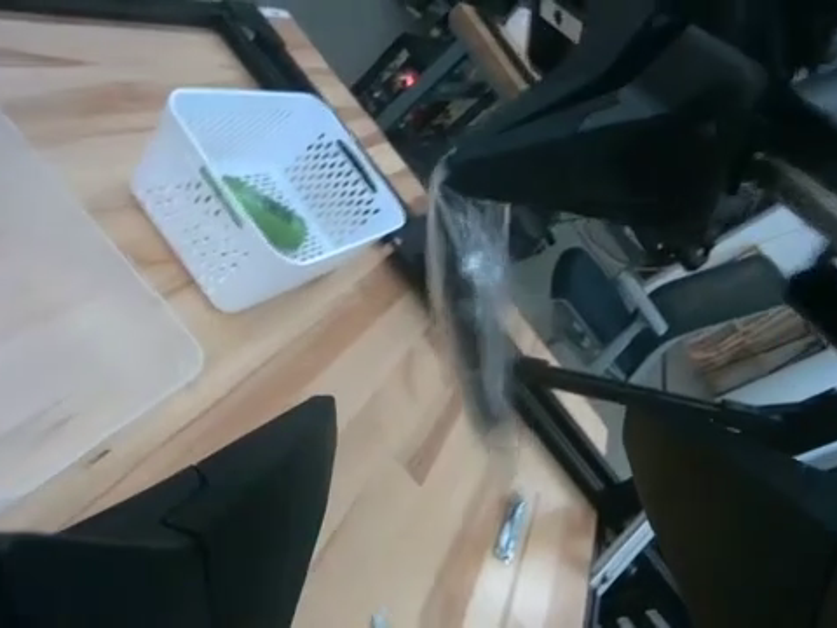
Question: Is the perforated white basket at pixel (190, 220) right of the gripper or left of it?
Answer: Left.

